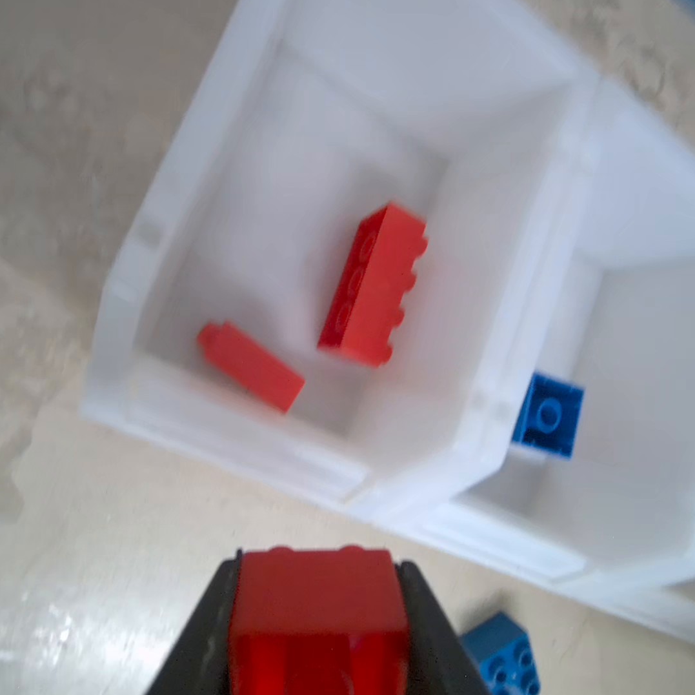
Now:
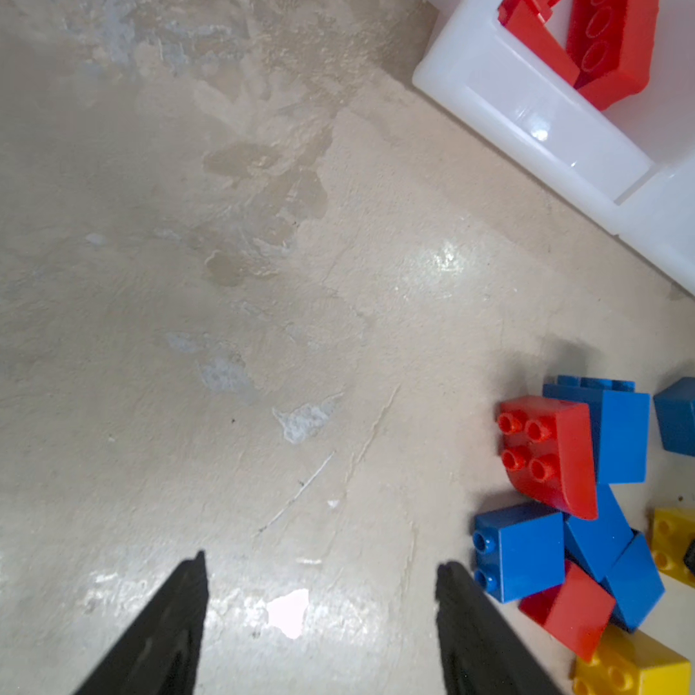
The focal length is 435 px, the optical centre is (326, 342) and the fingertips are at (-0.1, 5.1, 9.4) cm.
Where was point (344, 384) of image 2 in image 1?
[40, 690]
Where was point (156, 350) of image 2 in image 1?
out of view
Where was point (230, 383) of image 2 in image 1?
out of view
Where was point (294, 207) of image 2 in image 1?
out of view
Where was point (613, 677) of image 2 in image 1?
out of view
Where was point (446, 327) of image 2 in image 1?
[173, 610]
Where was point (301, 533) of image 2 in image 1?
out of view
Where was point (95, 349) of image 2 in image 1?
out of view
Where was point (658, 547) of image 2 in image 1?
out of view
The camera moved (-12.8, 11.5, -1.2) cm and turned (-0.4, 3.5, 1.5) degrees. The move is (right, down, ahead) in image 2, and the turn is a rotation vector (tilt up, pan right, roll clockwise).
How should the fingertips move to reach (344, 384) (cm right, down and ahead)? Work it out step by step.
Same point in image 1: (40, 690)
Lens distortion: small
With the camera's turn undone = (40, 690) rotated by (0.4, -3.5, -1.5) degrees = (12, 708)
Parallax in x = 12 - 344 = -332 px
Pixels from centre = 12 - 326 = -314 px
Depth = (focal length * move right - pixels from centre * move ahead) / parallax = (435 * (-12.8) - (-314) * (-1.2)) / (-332) = (-5568 - 376.8) / (-332) = -5944.8 / (-332) = 17.9 cm
Right of the camera = (x - centre x) * depth / focal length = (344 - 326) * 17.9 / 435 = 0.7 cm
Down from the camera = (y - centre y) * depth / focal length = (384 - 342) * 17.9 / 435 = 1.7 cm
Offset = (right, down, depth) - fingertips = (0.7, 1.7, 17.9) - (-0.1, 5.1, 9.4) = (0.8, -3.4, 8.5) cm
Between the fingers? no
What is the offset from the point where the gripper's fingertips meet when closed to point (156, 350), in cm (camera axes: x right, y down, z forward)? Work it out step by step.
Same point in image 1: out of view, so can't triangulate
Depth ~ 15.2 cm
Right of the camera = (x - centre x) * depth / focal length = (156 - 326) * 15.2 / 435 = -5.9 cm
Down from the camera = (y - centre y) * depth / focal length = (350 - 342) * 15.2 / 435 = 0.3 cm
Offset = (right, down, depth) - fingertips = (-5.9, 0.3, 15.2) - (-0.1, 5.1, 9.4) = (-5.8, -4.8, 5.8) cm
Between the fingers? no
